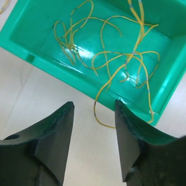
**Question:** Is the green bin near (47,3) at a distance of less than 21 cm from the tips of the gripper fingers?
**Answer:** Yes.

